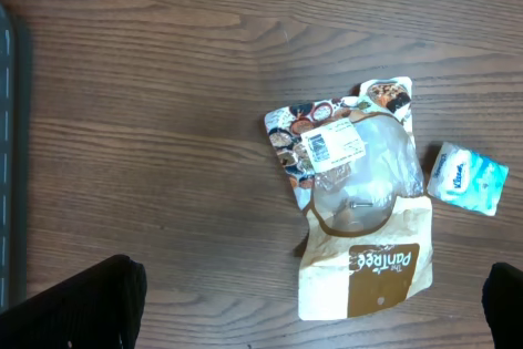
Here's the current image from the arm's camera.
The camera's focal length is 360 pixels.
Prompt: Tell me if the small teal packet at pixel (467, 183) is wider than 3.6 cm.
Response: Yes

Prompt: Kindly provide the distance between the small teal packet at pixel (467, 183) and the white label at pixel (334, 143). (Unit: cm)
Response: Roughly 13.0 cm.

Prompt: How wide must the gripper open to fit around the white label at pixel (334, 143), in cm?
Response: It's about 4.8 cm across.

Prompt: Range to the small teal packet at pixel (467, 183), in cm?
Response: 33.2 cm or so.

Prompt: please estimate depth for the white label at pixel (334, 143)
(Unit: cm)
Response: Around 31.7 cm.

